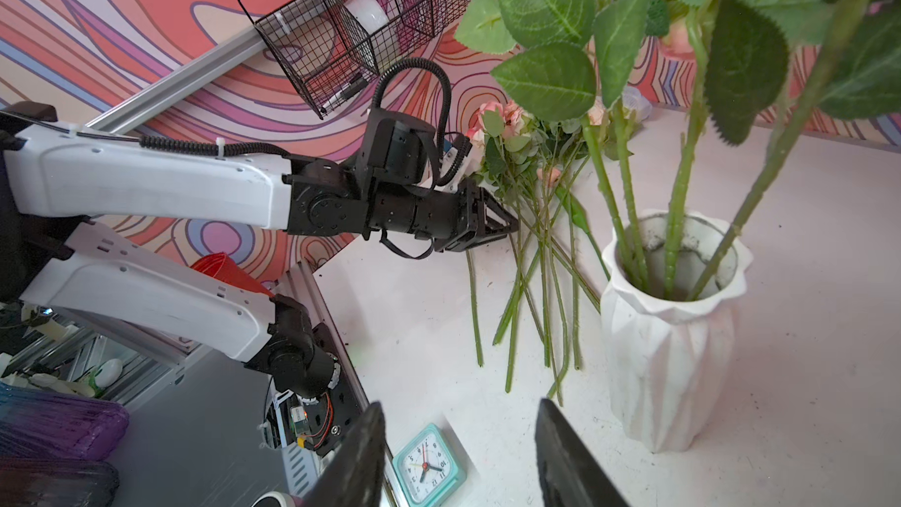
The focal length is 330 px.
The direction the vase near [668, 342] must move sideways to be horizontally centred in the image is left.
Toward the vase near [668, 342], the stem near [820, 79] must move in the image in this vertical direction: down.
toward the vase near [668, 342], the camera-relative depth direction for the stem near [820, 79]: farther
